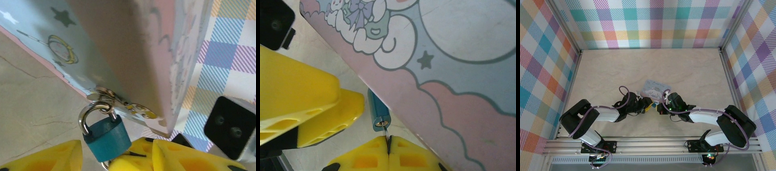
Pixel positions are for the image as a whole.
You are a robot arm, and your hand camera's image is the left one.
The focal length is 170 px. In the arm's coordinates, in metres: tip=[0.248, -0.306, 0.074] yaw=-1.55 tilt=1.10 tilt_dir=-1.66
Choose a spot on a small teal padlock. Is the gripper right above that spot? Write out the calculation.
Small teal padlock: pixel (107, 138)
Going straight down, the gripper lands at: (96, 140)
Gap right in the image ≈ 0.005 m
Gap up in the image ≈ -0.001 m
Image right, in the arm's axes = (cos(yaw), sin(yaw)) = (cos(-1.55), sin(-1.55)) = (0.021, -1.000)
Image up, in the arm's axes = (-sin(yaw), cos(yaw)) = (1.000, 0.021)
Move = gap right × image right + gap up × image up = 0.005 × (0.021, -1.000) + (-0.001) × (1.000, 0.021) = (-0.001, -0.005) m
New position = tip + move = (0.248, -0.306) + (-0.001, -0.005) = (0.247, -0.311) m
Length of the move = √((-0.001)² + (-0.005)²) = 0.005 m
Lined up (within 0.02 m)? 0.005 < 0.02, so yes
